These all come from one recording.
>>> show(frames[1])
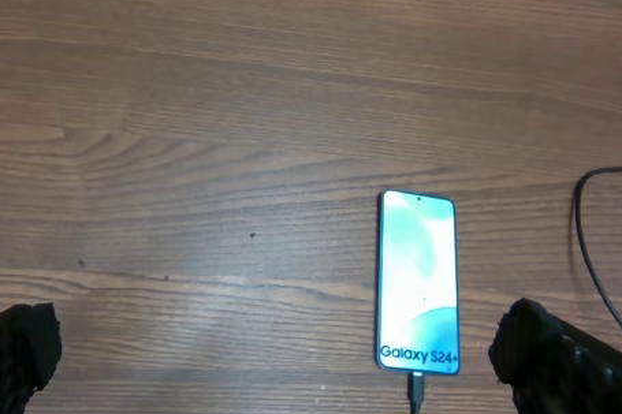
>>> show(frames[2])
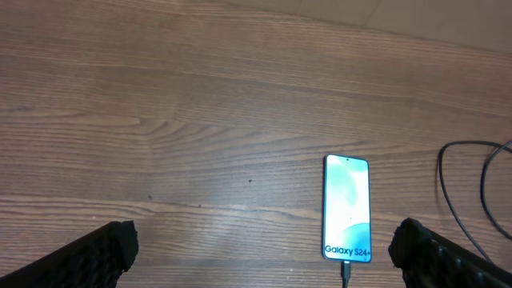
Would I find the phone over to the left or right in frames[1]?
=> Right
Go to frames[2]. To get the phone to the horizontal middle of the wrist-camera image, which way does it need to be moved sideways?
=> Left
